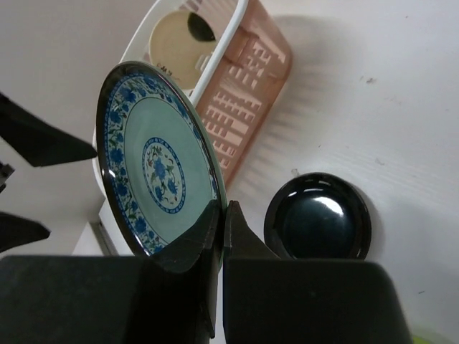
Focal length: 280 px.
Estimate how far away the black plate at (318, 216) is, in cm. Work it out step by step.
Actual size ~ 14.1 cm
Edges: (266, 215), (369, 216)
Size in pixels = sqrt((369 - 266)**2 + (216 - 215)**2) = 103 px
Distance = focal length * actual size / size in pixels = 280 * 14.1 / 103 = 38.3 cm
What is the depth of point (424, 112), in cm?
33.3
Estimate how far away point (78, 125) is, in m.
0.73
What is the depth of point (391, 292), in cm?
3.2
